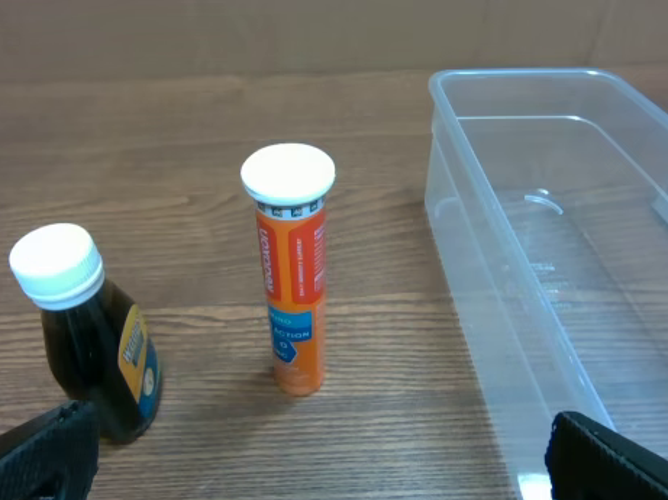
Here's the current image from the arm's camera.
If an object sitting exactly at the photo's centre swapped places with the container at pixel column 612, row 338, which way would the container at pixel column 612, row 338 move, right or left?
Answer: left
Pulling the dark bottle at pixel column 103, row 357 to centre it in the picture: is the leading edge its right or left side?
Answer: right
